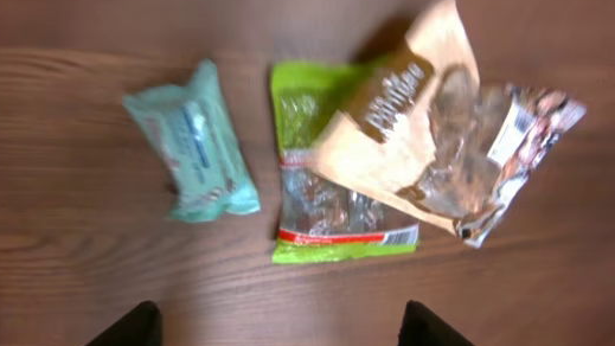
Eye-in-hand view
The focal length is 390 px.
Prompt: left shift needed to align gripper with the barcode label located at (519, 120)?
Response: no

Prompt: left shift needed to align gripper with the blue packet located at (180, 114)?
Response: yes

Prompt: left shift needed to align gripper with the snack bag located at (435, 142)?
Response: no

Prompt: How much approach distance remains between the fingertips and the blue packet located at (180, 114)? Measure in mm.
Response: ~214 millimeters

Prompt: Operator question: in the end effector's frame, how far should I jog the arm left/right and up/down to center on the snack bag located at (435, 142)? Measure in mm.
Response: right by 133 millimeters, then down by 35 millimeters

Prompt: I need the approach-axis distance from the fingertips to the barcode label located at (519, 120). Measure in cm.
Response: ~25 centimeters

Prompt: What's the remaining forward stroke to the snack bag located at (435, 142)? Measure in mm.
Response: ~232 millimeters

